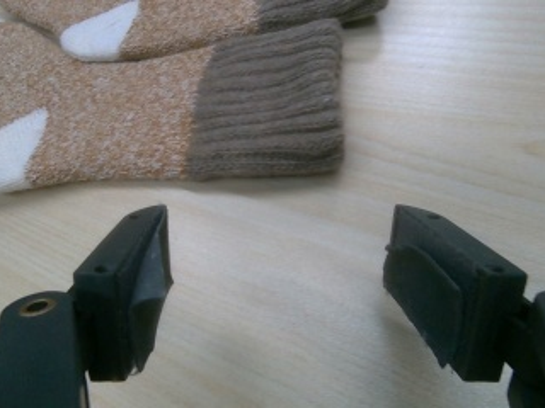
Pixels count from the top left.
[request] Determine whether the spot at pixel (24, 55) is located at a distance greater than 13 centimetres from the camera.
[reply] Yes.
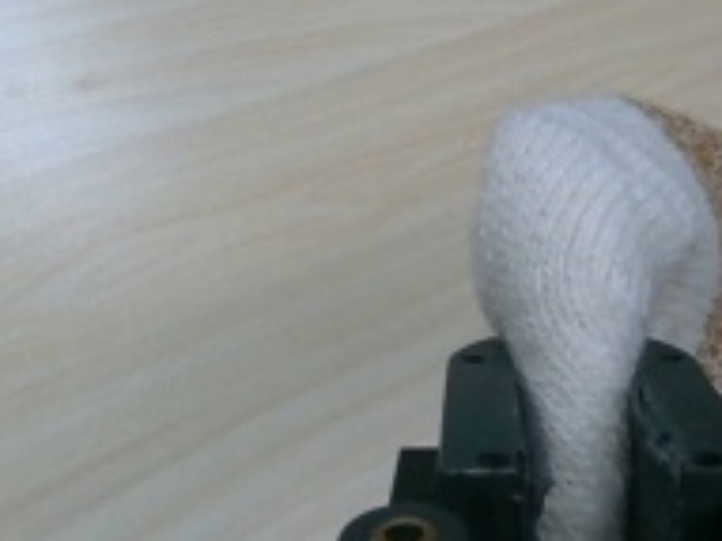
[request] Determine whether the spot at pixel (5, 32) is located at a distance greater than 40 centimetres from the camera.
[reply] No.
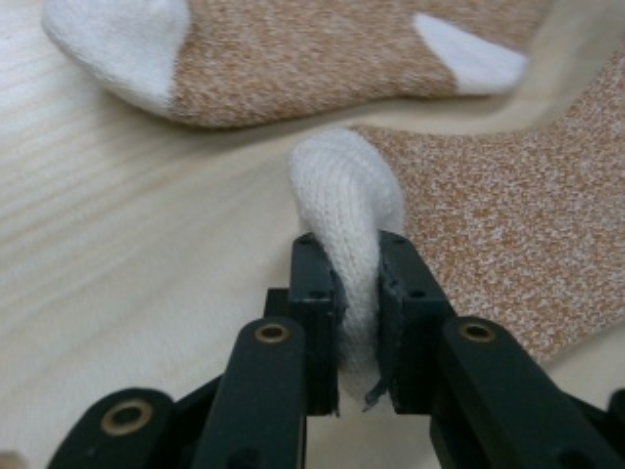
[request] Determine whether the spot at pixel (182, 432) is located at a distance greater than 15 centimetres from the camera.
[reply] No.
